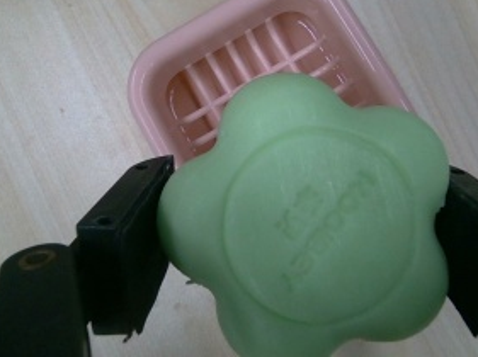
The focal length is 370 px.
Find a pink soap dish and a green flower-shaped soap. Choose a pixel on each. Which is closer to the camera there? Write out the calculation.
Pink soap dish: pixel (152, 84), depth: about 12.9 cm
Green flower-shaped soap: pixel (305, 221), depth: about 6.9 cm
Comparison: 6.9 < 12.9
Closer: green flower-shaped soap
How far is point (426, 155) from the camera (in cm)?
7.5
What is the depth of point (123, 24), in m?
0.16
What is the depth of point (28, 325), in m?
0.05
